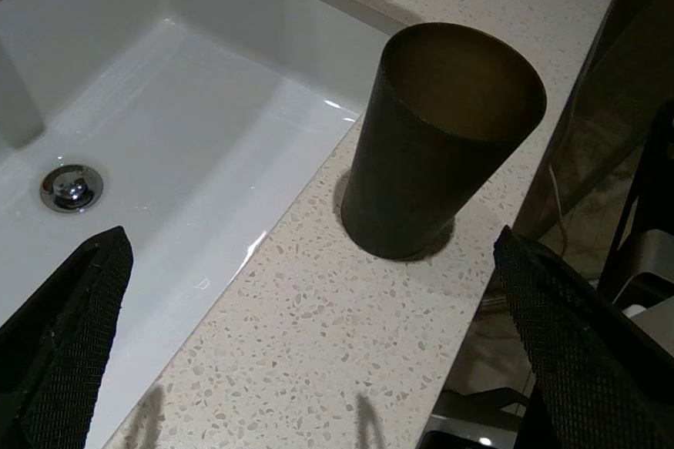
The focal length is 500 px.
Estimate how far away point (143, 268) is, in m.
0.445
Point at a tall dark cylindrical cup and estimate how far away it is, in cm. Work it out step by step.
Pixel: (460, 98)
Edge pixels: (342, 220), (499, 41)
Apparent size = sqrt((499 - 342)**2 + (220 - 41)**2) = 238 px
True size ~ 12.4 cm
Distance from the camera = focal length * true size / apparent size = 500 * 12.4 / 238 = 26.1 cm
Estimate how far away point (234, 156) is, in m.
0.510
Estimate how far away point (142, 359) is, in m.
0.400
